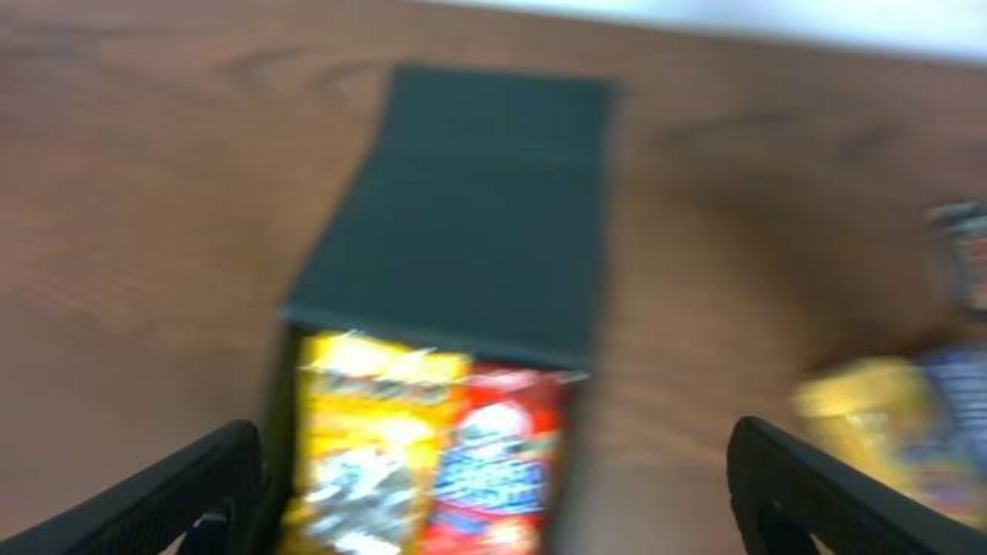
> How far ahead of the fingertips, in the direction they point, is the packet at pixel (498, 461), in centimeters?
13.8 centimeters.
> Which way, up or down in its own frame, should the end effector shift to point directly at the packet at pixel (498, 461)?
Down.
